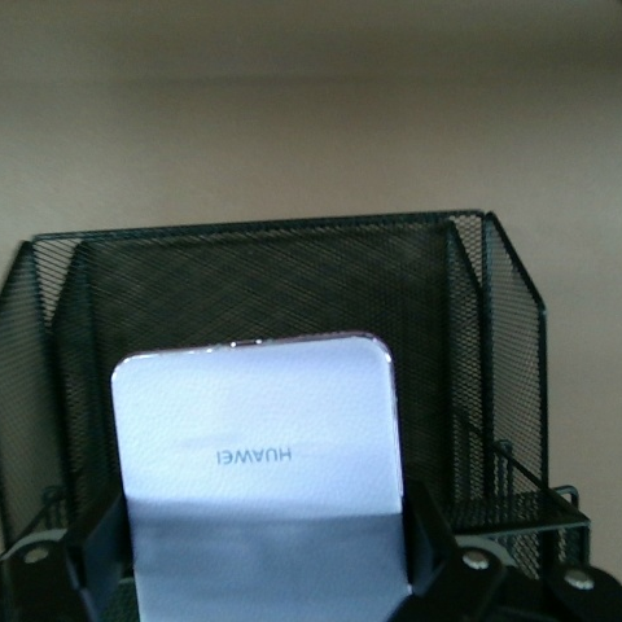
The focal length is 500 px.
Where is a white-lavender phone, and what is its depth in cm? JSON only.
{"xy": [259, 447], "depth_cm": 13.3}
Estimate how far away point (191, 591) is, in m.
0.136
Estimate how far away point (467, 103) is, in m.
0.334
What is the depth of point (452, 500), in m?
0.365
